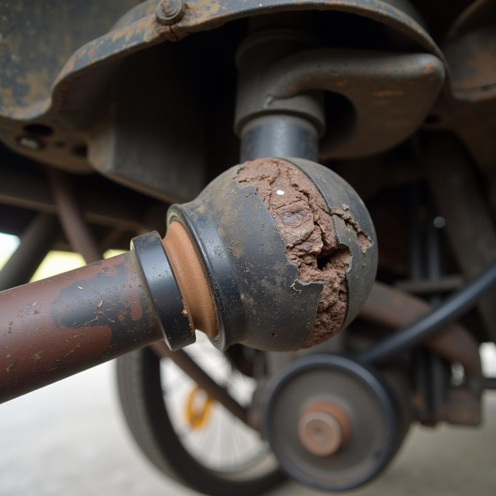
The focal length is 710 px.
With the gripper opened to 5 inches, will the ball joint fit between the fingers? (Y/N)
Y
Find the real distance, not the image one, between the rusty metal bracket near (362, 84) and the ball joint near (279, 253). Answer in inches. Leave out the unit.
2.8
